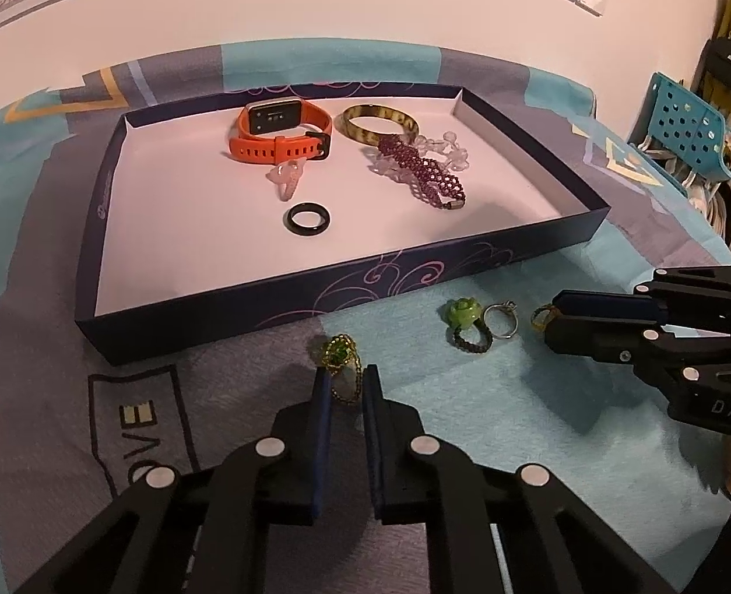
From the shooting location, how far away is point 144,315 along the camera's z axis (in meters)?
0.105

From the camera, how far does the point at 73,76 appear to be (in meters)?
0.208

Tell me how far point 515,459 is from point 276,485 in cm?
9.8

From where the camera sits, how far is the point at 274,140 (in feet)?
0.646

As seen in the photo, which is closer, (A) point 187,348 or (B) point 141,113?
(A) point 187,348

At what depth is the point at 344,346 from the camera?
13.6 centimetres

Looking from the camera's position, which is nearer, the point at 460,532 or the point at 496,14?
the point at 460,532

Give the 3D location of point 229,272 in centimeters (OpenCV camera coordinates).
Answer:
(-6.1, -1.1, 15.4)

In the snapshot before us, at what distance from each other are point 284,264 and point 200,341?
0.177ft

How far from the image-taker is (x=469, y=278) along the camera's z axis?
177mm

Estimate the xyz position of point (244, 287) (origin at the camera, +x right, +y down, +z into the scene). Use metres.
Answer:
(-0.041, -0.003, 0.116)

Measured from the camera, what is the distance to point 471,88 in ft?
1.324

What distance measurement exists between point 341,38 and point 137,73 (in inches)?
8.50

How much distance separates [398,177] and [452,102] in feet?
0.499

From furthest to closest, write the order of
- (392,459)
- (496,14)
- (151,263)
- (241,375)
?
1. (496,14)
2. (151,263)
3. (241,375)
4. (392,459)

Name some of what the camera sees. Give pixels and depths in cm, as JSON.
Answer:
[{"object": "green stone", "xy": [338, 351], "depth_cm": 13.5}, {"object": "white floor", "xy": [192, 257], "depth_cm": 15.5}]

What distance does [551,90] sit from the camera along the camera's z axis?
0.451 metres

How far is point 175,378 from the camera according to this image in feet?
0.398
